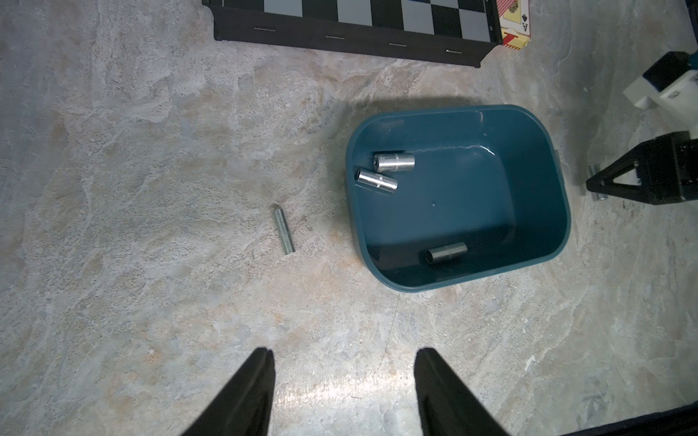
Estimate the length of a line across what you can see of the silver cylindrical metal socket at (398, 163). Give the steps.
Real size ≈ 5.1 cm
Edge pixels: (373, 163), (414, 163)
Size in pixels = 414 - 373 = 41 px
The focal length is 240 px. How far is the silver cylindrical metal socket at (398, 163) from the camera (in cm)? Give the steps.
Depth = focal length * real size / size in pixels = 240 * 5.1 / 41 = 29.9 cm
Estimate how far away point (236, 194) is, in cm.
26.4
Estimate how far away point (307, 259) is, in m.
0.27
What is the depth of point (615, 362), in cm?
32.6
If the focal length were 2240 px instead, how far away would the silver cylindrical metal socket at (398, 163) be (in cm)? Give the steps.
Depth = focal length * real size / size in pixels = 2240 * 5.1 / 41 = 278.6 cm
